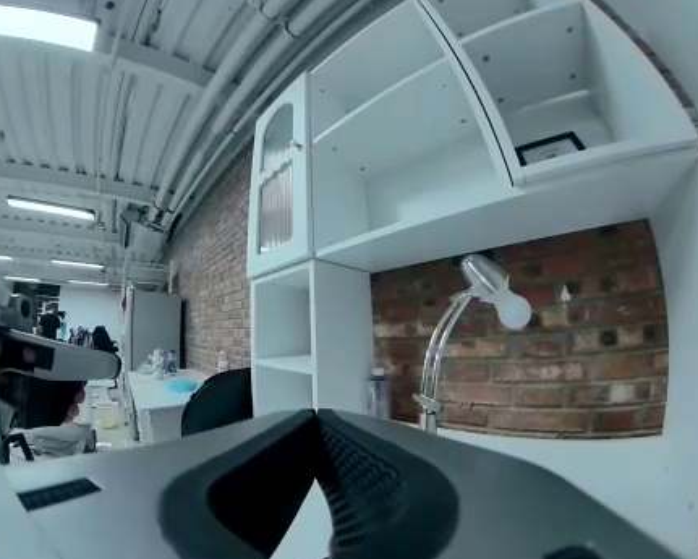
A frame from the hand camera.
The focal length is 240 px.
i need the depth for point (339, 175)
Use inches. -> about 26.8 inches
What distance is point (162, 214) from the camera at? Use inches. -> about 98.9 inches
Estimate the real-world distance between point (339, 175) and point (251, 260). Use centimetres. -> about 36.1 centimetres
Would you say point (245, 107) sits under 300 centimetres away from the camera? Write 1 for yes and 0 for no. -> 1
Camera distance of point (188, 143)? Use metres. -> about 1.512 metres
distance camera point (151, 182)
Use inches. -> about 93.0 inches
